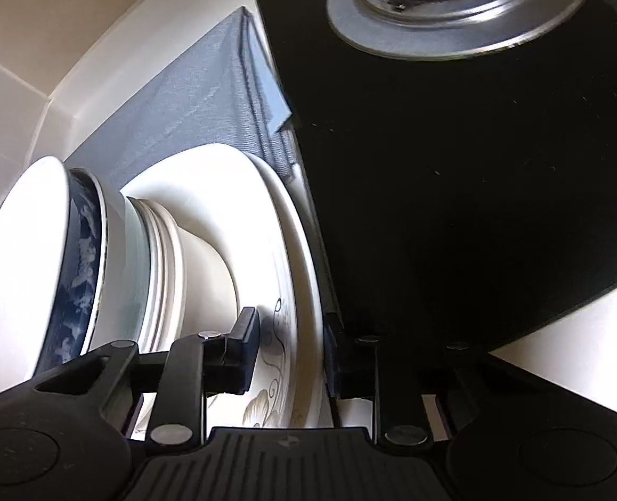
> Estimate depth: the spot at <433, 352>. No need to be exact. Use a full sentence.
The spot at <433, 352> lies at roughly 91 mm from the camera.
> what is distance of the spot at <275, 261> to the camera
No need to be exact. Use a full sentence.
Measured from the camera, the spot at <275, 261> is 138 mm away.
> Which lies at a shorter distance from the camera: the spot at <505, 290> or the spot at <39, 487>? Use a full sentence.
Of the spot at <505, 290> and the spot at <39, 487>, the lower depth value goes to the spot at <39, 487>.
> checking depth order, the spot at <162, 246> or the spot at <30, 363> nearer the camera? Use a full sentence.
In the comparison between the spot at <162, 246> and the spot at <30, 363>, the closer to the camera is the spot at <30, 363>.
> At what distance from the camera does the spot at <304, 318> appear? No need to be exact. Use a full sentence.
The distance between the lens and the spot at <304, 318> is 131 mm.
> how far away is the spot at <275, 261> from the spot at <162, 246>
No need to be exact. Use a full sentence.
The estimated distance from the spot at <275, 261> to the spot at <162, 246> is 40 mm.
